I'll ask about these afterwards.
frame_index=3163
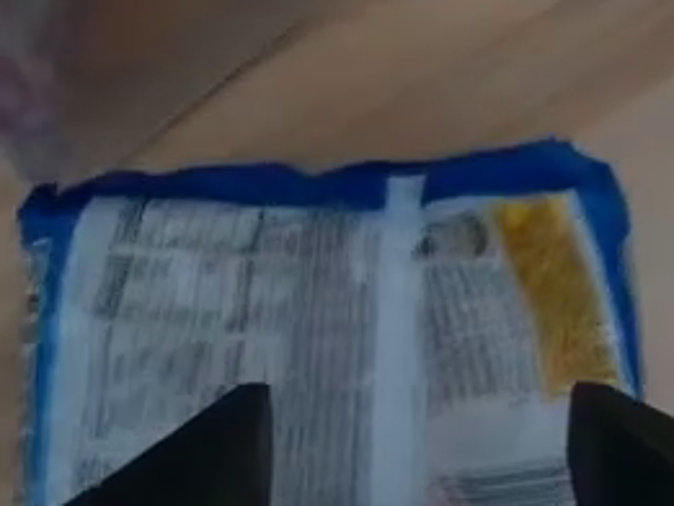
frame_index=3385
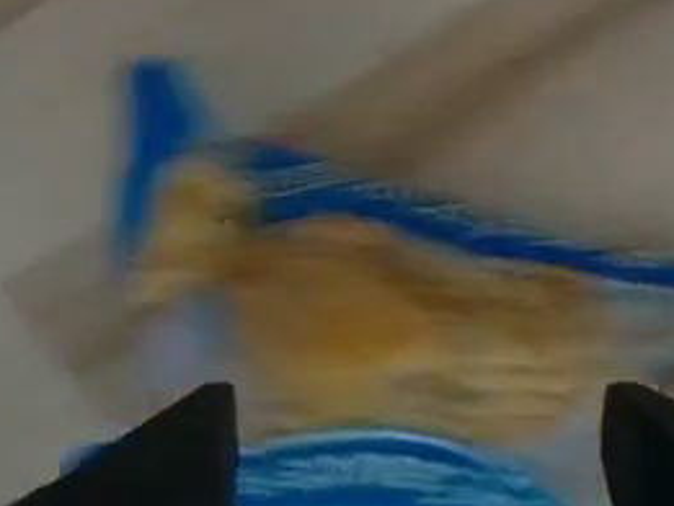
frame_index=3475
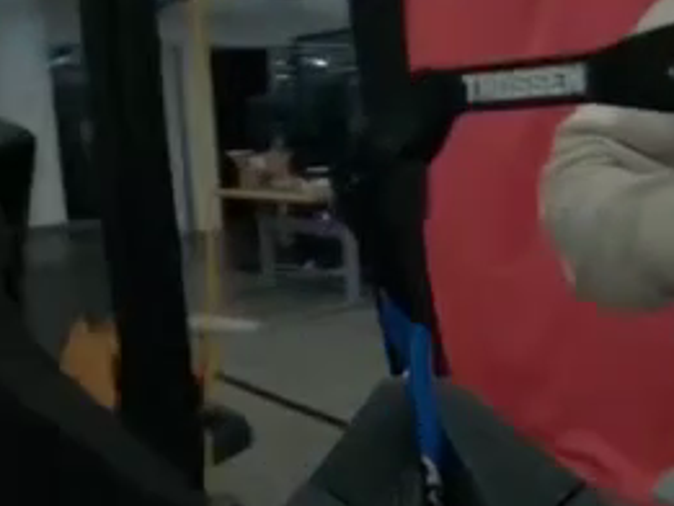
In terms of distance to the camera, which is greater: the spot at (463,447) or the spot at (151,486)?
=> spot at (151,486)
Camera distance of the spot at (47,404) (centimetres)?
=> 15.0
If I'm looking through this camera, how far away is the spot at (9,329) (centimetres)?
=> 15.6
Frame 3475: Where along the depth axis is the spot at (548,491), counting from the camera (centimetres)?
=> 7.3
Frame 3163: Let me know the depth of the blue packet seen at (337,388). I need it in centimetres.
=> 13.7
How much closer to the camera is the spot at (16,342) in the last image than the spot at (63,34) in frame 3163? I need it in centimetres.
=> 2.7
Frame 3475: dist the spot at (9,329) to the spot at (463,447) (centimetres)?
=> 10.4
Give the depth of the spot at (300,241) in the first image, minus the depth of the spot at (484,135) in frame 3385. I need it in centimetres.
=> -4.2
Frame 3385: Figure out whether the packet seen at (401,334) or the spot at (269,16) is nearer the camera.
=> packet seen at (401,334)
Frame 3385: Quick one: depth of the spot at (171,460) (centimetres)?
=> 8.0
